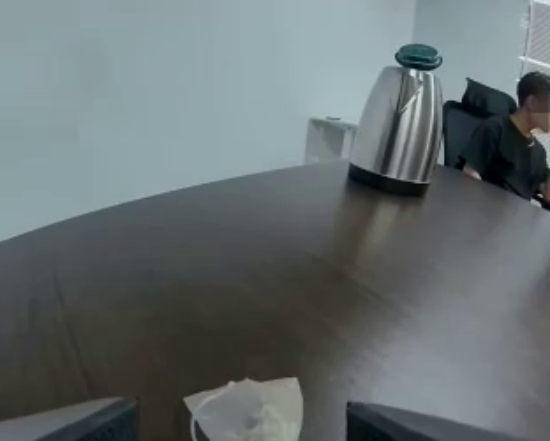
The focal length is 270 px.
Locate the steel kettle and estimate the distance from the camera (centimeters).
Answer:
[397, 122], 41.6 centimeters

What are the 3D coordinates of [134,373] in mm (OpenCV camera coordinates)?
(-76, 82, 117)

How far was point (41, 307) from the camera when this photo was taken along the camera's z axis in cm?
14.7

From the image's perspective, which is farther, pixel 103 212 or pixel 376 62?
pixel 376 62

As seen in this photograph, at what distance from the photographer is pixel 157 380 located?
0.116 metres

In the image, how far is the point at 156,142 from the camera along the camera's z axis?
1.380 meters

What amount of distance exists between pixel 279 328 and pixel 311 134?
2185 millimetres

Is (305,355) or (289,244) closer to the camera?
(305,355)

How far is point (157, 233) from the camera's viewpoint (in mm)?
257

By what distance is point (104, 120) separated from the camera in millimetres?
1158

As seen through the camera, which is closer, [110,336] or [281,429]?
[281,429]

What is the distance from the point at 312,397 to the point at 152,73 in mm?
1543

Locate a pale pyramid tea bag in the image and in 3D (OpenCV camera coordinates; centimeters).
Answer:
(254,431), at (-0.7, 8.6, 8.8)

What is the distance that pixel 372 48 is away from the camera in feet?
7.504

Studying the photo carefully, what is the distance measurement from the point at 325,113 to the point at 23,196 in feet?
7.014

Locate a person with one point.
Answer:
(513, 142)

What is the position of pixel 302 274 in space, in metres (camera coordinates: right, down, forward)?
(0.023, 0.044, 0.218)

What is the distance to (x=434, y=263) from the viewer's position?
258 millimetres

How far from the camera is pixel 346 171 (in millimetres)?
546

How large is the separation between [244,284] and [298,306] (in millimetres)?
45
